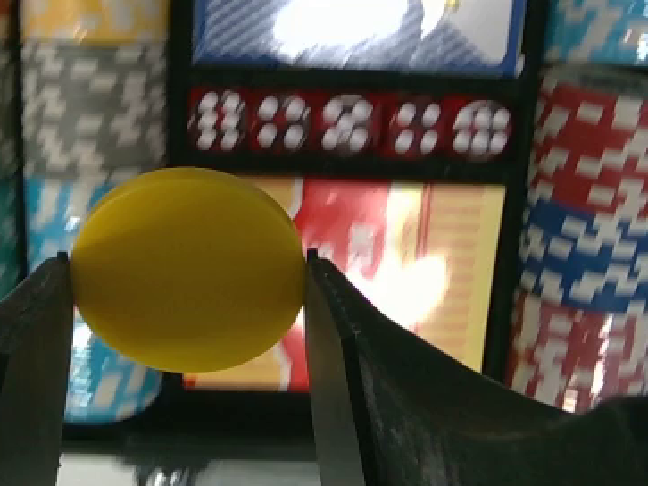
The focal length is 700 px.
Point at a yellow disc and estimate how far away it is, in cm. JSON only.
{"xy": [186, 259], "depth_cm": 14.6}
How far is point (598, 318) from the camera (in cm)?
19.0
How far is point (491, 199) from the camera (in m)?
0.203
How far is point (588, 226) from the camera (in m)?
0.188
